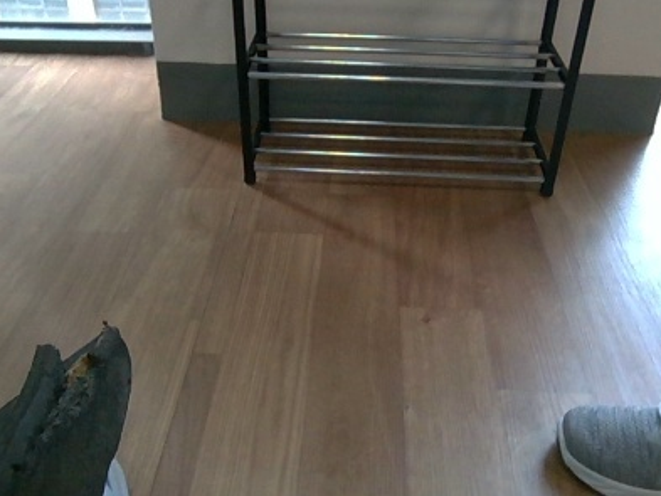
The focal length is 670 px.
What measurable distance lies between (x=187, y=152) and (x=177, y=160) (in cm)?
3.3

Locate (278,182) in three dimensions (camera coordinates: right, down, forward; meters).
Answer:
(-0.085, -0.108, 1.096)

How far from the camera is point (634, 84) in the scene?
46.91 inches

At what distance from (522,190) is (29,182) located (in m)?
0.804

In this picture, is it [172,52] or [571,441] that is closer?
[571,441]

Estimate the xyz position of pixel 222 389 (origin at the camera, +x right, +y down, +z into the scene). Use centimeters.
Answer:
(-11.7, 15.3, 73.8)

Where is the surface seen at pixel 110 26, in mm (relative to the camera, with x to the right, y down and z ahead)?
(-545, -549, 1633)

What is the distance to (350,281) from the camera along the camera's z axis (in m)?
0.878

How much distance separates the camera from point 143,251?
935mm

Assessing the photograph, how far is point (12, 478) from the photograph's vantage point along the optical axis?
0.233ft

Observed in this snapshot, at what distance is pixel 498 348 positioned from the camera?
0.780 metres

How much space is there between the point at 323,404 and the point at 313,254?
0.255 meters

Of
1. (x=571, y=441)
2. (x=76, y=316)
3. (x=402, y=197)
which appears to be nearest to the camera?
(x=571, y=441)

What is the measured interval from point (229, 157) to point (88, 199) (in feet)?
0.822

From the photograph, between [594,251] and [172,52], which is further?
[172,52]

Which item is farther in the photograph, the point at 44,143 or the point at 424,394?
the point at 44,143

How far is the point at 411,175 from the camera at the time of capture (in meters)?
1.075

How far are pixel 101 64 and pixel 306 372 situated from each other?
112.9 cm

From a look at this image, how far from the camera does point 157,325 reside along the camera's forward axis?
2.673 ft

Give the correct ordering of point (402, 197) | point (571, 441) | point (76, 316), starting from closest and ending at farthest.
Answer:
point (571, 441)
point (76, 316)
point (402, 197)

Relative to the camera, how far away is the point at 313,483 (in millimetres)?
649

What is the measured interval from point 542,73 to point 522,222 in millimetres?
331

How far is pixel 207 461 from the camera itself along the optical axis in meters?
0.671
